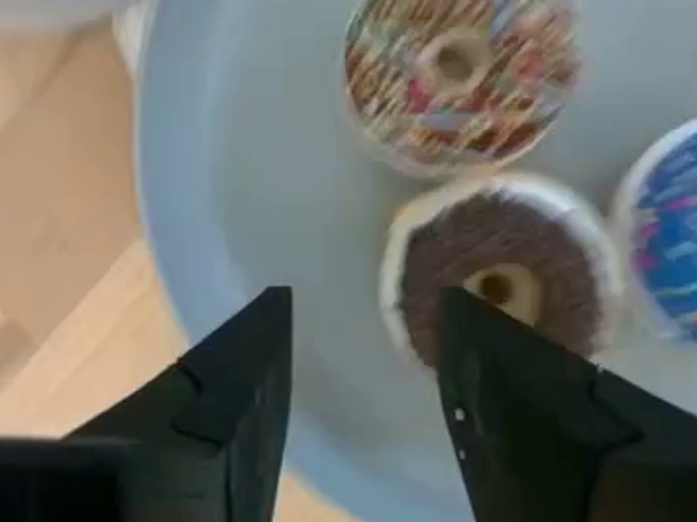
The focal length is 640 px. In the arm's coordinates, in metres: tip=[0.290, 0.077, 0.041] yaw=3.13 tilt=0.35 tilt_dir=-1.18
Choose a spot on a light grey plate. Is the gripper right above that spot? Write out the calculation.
Light grey plate: pixel (246, 142)
Spot straight below the gripper: (357, 277)
Gap right in the image ~ -0.027 m
Gap up in the image ~ 0.034 m
Image right, in the arm's axes = (cos(yaw), sin(yaw)) = (cos(3.13), sin(3.13)) = (-1.000, 0.012)
Image up, in the arm's axes = (-sin(yaw), cos(yaw)) = (-0.012, -1.000)
Move = gap right * image right + gap up * image up = -0.027 * (-1.000, 0.012) + 0.034 * (-0.012, -1.000) = (0.027, -0.034) m
New position = tip + move = (0.290, 0.077) + (0.027, -0.034) = (0.317, 0.043) m
Distance to move = sqrt(0.027**2 + (-0.034)**2) = 0.043 m
Lined up (within 0.02 m)? 0.043 >= 0.02, so no
